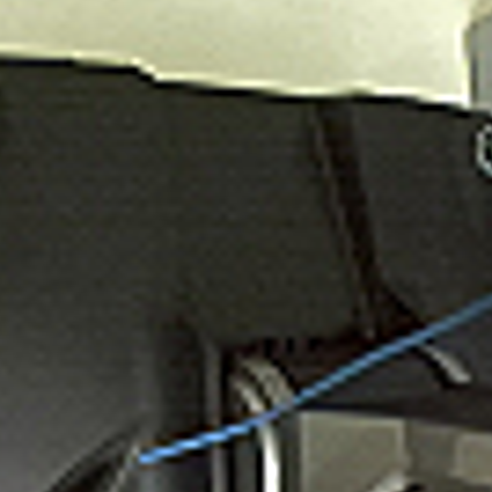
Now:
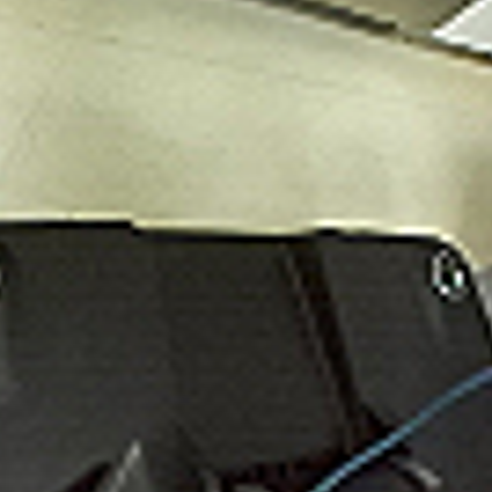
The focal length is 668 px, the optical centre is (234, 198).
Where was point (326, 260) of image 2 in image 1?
[358, 128]
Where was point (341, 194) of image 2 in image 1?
[379, 64]
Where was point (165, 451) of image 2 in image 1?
[164, 318]
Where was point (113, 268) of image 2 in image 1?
[116, 116]
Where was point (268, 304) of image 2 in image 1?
[289, 171]
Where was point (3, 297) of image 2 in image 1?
out of view
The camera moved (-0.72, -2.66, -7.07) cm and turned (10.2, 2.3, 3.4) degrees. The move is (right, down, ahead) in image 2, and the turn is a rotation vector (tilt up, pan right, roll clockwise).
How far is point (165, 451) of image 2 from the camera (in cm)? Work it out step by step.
In image 1: (164, 318)
Lens distortion: small
Without the rotation = (164, 318) rotated by (-10.2, -2.3, -3.4) degrees = (144, 452)
Parallax in x = 144 - 165 = -21 px
Pixels from centre = 144 - 234 = -90 px
Depth = (focal length · move right - pixels from centre · move ahead) / parallax = (668 · (-0.72) - (-90) · (-7.07)) / (-21) = (-480.96 - 636.3) / (-21) = -1117.26 / (-21) = 53.2 cm
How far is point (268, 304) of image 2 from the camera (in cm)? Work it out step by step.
In image 1: (289, 171)
Lens distortion: small
Without the rotation = (289, 171) rotated by (-10.2, -2.3, -3.4) degrees = (264, 288)
Parallax in y = 288 - 304 = -16 px
Pixels from centre = 288 - 198 = 90 px
Depth = (focal length · move down - pixels from centre · move ahead) / parallax = (668 · (-2.66) - 90 · (-7.07)) / (-16) = (-1776.88 - (-636.3)) / (-16) = -1140.58 / (-16) = 71.3 cm
